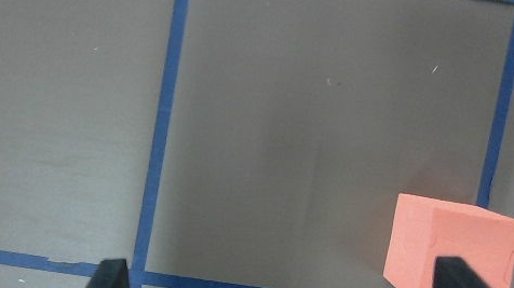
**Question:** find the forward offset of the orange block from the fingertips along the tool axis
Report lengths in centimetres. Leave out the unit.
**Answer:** 14.6

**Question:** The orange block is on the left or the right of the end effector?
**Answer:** right

